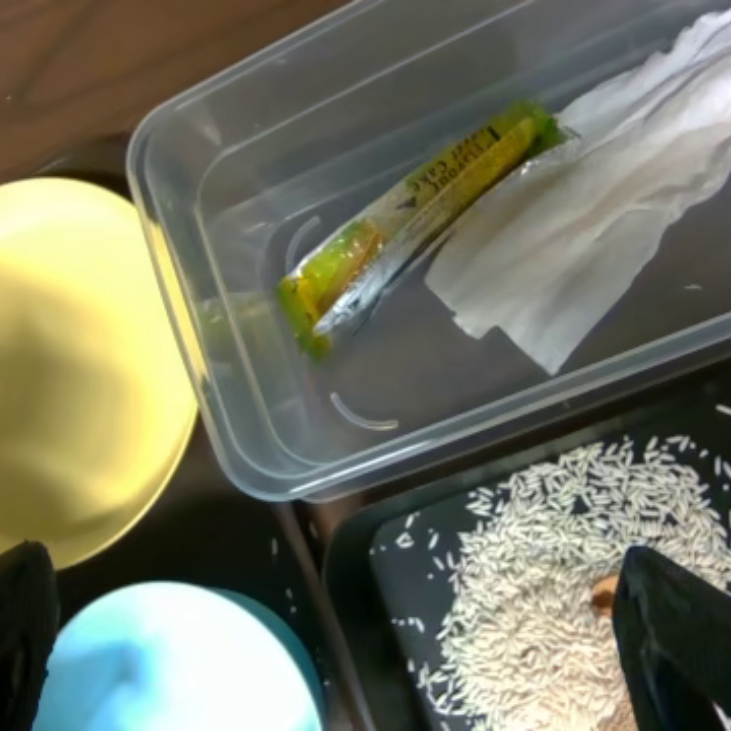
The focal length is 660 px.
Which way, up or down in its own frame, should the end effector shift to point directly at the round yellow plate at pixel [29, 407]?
For pointing at the round yellow plate at pixel [29, 407], the required vertical shift in the gripper's frame is down.

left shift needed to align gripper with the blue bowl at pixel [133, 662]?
Yes.

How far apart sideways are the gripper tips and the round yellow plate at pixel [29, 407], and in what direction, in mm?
My estimate is 147 millimetres to the left.

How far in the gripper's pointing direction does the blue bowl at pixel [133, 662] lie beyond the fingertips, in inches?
4.5 inches ahead.

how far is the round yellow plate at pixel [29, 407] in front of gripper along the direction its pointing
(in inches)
The round yellow plate at pixel [29, 407] is 8.3 inches ahead.

